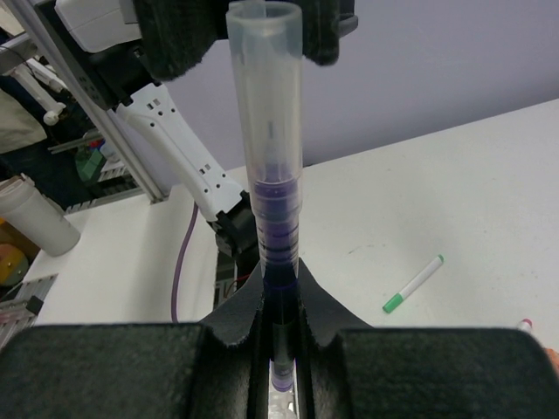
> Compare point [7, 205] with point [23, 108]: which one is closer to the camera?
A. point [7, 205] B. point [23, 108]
A.
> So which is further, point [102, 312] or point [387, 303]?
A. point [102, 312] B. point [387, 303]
A.
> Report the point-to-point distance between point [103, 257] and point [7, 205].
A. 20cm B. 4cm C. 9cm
A.
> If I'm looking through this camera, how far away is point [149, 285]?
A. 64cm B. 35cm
A.
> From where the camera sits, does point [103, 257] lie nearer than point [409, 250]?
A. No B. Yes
A.
